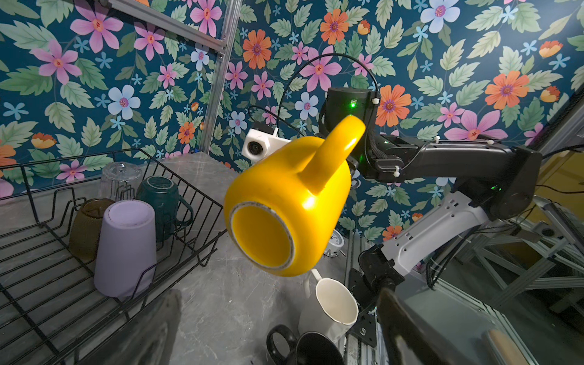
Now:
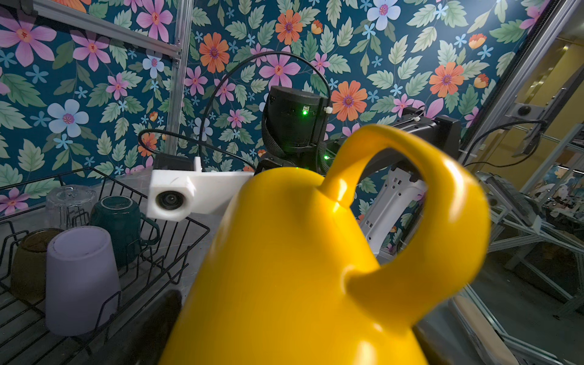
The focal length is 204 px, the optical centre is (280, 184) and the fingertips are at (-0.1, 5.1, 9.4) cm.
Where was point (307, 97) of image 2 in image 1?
[357, 92]
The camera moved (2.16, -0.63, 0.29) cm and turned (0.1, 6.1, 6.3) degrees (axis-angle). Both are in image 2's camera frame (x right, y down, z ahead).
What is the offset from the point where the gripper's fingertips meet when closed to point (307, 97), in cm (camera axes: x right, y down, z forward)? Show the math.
In image 1: (357, 92)
Lens distortion: small, but non-square pixels can throw off triangulation
Depth by eye ≈ 23.3 cm
Right of the camera ≈ 3.1 cm
Down from the camera ≈ -9.3 cm
From the fingertips = (right, down, depth) - fingertips = (3.1, -9.3, 23.3) - (-0.1, 5.1, 9.4) = (3.2, -14.4, 13.9) cm
Is that point where the fingertips would close? no
